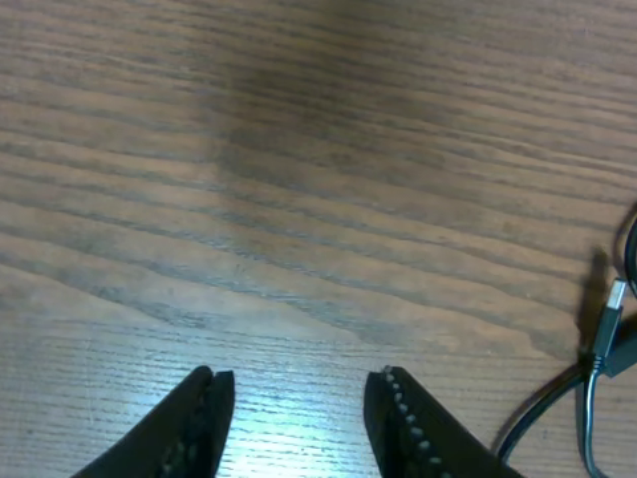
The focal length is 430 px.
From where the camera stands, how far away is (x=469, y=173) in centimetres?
19.2

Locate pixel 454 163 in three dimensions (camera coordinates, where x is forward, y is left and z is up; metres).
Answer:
(0.191, -0.059, 0.033)

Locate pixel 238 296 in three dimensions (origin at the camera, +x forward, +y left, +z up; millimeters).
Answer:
(184, 35, -25)

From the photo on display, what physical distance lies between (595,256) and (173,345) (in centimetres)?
19.5

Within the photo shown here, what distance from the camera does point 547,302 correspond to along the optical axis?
201 millimetres

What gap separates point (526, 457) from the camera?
206 millimetres

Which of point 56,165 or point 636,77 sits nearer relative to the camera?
point 56,165

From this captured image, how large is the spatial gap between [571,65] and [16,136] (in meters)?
0.239

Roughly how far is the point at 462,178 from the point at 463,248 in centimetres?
3.1

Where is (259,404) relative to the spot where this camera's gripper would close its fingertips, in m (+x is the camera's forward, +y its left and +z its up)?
(0.094, 0.021, -0.039)

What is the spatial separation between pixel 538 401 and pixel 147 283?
18.6cm

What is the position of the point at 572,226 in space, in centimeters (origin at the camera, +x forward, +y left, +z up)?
(20.0, -11.6, 0.6)

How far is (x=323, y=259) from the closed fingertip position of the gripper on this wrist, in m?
0.096

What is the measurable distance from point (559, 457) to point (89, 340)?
0.730 feet

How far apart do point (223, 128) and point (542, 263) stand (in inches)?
6.06

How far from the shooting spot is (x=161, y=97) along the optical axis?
0.573 feet

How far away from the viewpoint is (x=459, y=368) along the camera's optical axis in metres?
0.199

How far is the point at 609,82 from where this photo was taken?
7.75 inches

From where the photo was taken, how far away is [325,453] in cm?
19.4

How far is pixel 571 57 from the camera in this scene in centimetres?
19.4

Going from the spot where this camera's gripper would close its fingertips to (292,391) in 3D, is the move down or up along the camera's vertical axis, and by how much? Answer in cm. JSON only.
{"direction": "down", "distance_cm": 3.3}

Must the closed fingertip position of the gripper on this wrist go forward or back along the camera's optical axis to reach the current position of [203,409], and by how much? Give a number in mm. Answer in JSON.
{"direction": "back", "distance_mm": 19}

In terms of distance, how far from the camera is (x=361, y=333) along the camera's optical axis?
0.192m
